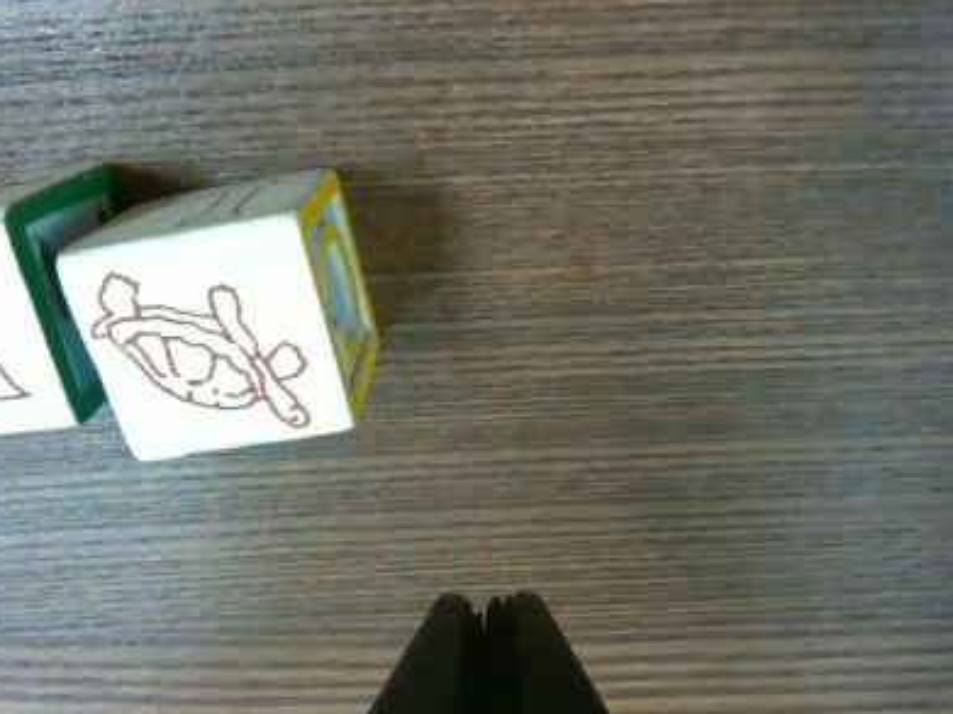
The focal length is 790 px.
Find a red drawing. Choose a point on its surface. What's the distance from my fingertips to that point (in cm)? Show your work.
Where the fingertips would meet: at (486, 635), depth ≈ 9.5 cm
Red drawing: at (191, 349), depth ≈ 9.7 cm
Ahead = object depth - fingertip depth = 9.7 - 9.5 = 0.2 cm
Right of the fingertips ≈ -3.6 cm
Down from the fingertips ≈ -3.4 cm
Total distance = √(ahead² + right² + down²) = √(0.2² + (-3.6)² + (-3.4)²) = 5.0 cm
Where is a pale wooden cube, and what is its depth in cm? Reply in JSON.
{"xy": [213, 283], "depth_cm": 9.4}
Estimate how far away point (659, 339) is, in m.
0.130
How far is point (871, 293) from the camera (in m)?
0.127
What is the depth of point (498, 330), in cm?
12.9
